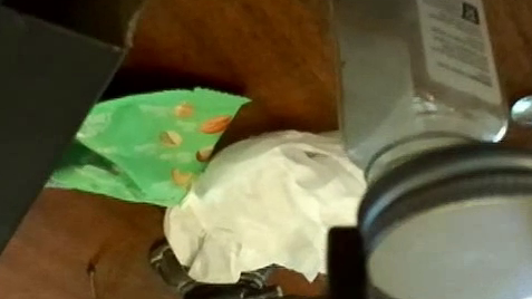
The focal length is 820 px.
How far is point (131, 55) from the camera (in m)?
0.34
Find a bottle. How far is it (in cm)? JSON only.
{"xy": [419, 86], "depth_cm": 24.1}
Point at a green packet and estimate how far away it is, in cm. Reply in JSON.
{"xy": [137, 156], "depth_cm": 36.4}
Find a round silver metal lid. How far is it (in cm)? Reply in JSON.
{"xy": [479, 214], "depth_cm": 13.8}
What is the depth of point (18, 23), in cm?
23.2
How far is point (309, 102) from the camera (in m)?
0.38
